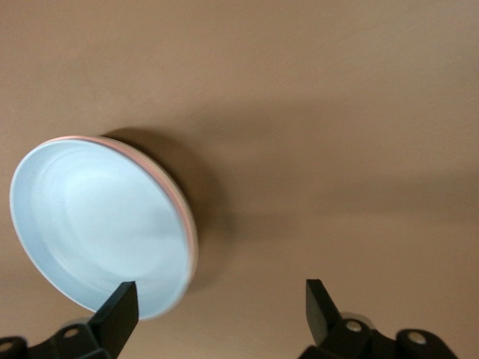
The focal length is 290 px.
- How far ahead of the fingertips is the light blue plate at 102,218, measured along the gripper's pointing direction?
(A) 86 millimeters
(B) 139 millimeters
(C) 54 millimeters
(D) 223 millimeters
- (B)
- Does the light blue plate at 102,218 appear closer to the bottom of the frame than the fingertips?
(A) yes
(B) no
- (B)
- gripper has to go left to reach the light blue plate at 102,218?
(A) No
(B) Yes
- (B)
